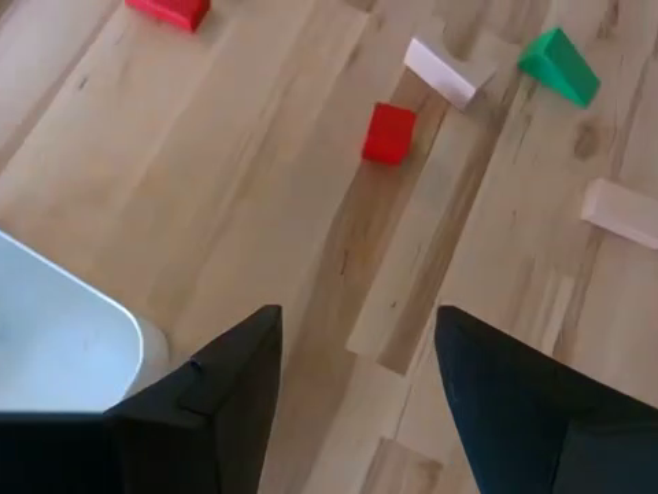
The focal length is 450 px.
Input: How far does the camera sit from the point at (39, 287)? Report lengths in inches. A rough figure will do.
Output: Somewhere near 11 inches.
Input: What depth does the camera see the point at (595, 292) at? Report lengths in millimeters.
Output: Roughly 318 millimeters.
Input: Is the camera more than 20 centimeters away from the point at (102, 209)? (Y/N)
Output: Y
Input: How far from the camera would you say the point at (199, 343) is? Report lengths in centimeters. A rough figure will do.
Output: Roughly 29 centimeters from the viewpoint.
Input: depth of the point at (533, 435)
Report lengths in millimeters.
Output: 68 millimeters.
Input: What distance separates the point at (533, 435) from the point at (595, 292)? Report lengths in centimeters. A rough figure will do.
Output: My estimate is 30 centimeters.
